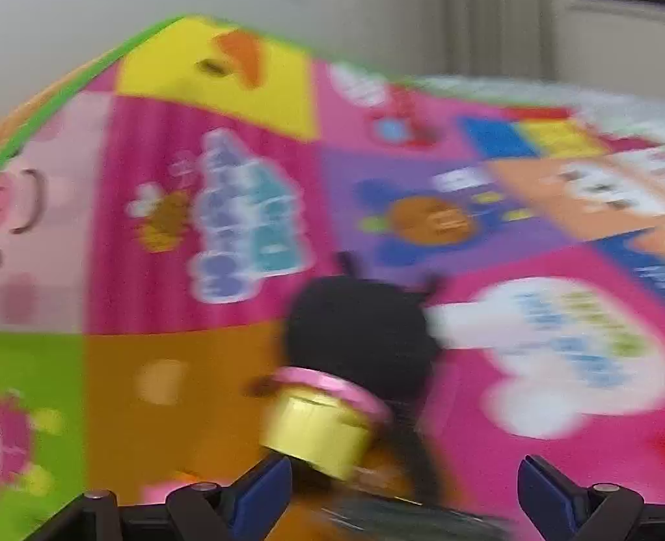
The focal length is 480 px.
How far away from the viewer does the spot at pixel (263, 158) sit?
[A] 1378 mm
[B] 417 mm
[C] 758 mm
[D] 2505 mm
B
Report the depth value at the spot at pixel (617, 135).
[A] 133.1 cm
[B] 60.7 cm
B
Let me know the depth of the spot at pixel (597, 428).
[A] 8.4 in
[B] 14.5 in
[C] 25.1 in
A
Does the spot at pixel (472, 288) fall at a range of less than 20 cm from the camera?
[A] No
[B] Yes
A
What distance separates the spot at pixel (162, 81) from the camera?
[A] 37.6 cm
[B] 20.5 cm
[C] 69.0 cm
A
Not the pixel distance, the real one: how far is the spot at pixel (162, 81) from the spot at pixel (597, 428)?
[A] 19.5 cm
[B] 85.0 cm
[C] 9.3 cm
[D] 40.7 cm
D
